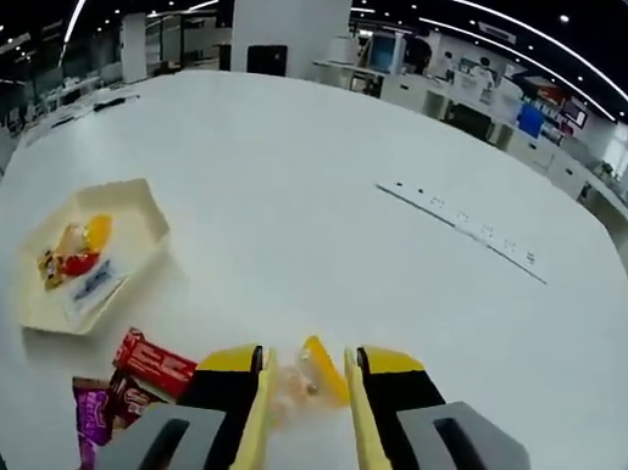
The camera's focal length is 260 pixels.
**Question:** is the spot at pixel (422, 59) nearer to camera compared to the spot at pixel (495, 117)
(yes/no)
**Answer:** No.

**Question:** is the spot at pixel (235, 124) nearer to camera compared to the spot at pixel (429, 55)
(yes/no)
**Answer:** Yes.

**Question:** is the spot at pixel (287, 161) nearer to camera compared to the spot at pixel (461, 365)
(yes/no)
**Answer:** No.

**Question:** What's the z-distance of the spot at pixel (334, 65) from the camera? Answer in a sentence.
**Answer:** From the lens, the spot at pixel (334, 65) is about 207 centimetres away.

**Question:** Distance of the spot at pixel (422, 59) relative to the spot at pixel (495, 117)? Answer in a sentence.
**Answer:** The spot at pixel (495, 117) and the spot at pixel (422, 59) sit about 251 centimetres from each other.

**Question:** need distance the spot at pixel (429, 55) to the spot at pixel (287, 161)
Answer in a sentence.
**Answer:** A straight line from the spot at pixel (429, 55) to the spot at pixel (287, 161) would be 452 centimetres long.

